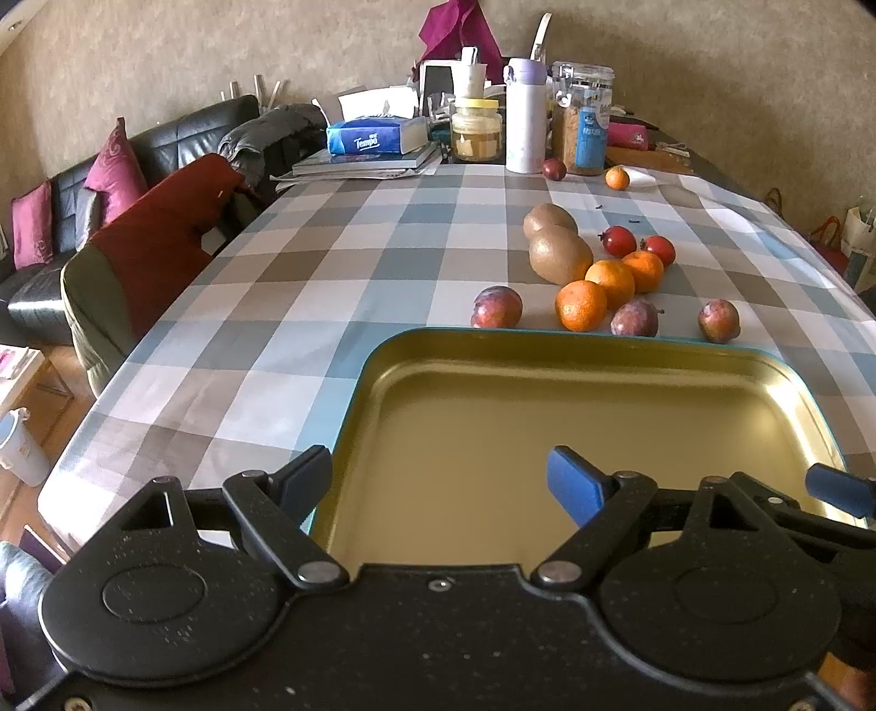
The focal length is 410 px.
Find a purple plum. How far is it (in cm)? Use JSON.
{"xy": [497, 308], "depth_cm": 29.2}
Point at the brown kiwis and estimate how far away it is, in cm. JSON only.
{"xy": [560, 255], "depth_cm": 33.1}
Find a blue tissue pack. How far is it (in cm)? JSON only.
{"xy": [378, 137], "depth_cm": 64.0}
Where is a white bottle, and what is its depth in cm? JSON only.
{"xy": [524, 118], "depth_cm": 54.6}
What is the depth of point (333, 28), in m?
1.301
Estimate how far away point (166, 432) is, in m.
0.248
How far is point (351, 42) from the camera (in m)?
1.351
